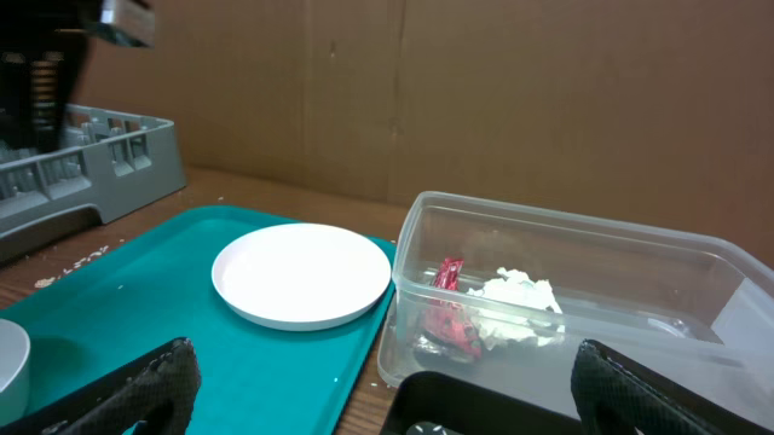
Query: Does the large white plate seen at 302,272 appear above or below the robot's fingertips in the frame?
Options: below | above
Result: above
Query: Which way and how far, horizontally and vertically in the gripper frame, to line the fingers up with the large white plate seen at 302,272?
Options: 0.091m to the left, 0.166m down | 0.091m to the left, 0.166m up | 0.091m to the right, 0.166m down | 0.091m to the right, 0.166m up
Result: 0.091m to the left, 0.166m down
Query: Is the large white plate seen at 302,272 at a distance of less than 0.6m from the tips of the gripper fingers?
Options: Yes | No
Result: Yes
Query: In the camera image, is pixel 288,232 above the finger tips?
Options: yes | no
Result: yes
